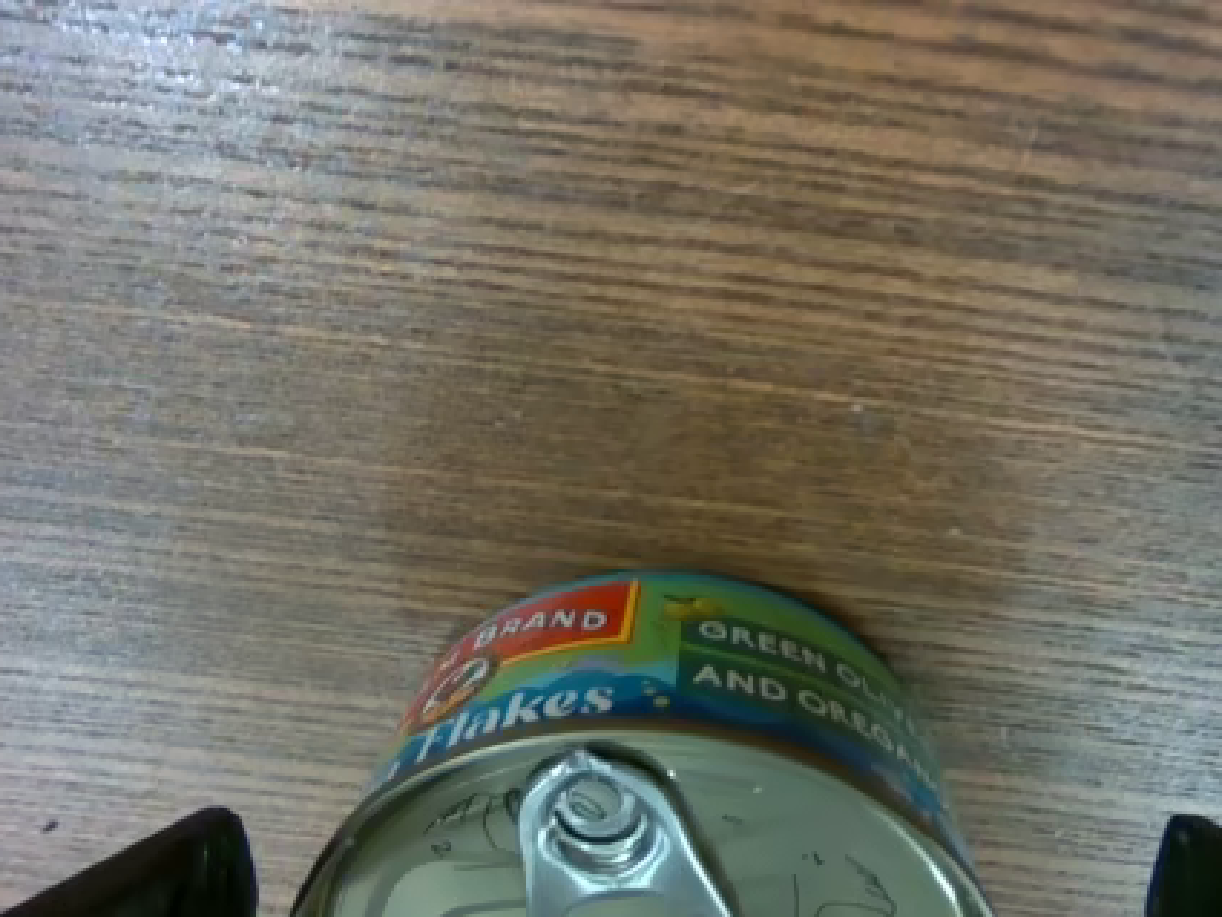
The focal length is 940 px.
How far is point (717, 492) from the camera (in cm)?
10.9
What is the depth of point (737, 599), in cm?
10.8
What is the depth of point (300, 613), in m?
0.118
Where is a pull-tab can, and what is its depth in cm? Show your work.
Pixel: (642, 852)
Opposite edges: (360, 803), (947, 803)
Span in pixels = 947 - 360 = 587 px
True span: about 5.9 cm
Distance = focal length * true span / span in pixels = 940 * 5.9 / 587 = 9.4 cm
